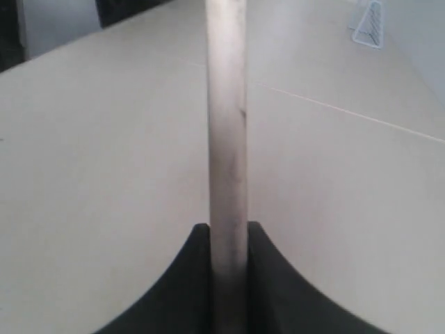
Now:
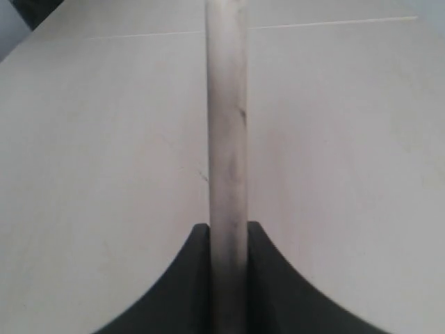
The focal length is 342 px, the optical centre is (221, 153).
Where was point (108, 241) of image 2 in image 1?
[122, 266]
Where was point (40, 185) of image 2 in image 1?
[68, 175]
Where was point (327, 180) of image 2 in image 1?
[368, 287]
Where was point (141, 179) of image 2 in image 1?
[173, 209]
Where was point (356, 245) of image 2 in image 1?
out of view
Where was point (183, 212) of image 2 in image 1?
hidden
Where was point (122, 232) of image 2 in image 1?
[138, 261]
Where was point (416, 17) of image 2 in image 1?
out of view
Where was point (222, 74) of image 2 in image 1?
moved
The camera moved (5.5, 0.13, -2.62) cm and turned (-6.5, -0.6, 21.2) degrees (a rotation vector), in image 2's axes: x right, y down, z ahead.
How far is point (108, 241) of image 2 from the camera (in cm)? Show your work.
Same point in image 1: (122, 266)
Lens distortion: small
Corrected for the turn = (122, 266) rotated by (6.5, 0.6, -21.2) degrees = (168, 251)
Shift in x = 168 − 108 = 60 px
Pixels from centre = 168 − 221 = -53 px
Depth = (focal length × move right − pixels from centre × move ahead) ÷ shift = (342 × 5.5 − (-53) × (-2.62)) ÷ 60 = (1881 − 138.86) ÷ 60 = 1742.14 ÷ 60 = 29.0 cm
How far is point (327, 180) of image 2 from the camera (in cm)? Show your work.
Same point in image 1: (368, 287)
Lens distortion: small
Corrected for the turn = (368, 287) rotated by (6.5, 0.6, -21.2) degrees = (399, 185)
Shift in x = 399 − 327 = 72 px
Pixels from centre = 399 − 221 = 178 px
Depth = (focal length × move right − pixels from centre × move ahead) ÷ shift = (342 × 5.5 − 178 × (-2.62)) ÷ 72 = (1881 − (-466.36)) ÷ 72 = 2347.36 ÷ 72 = 32.6 cm
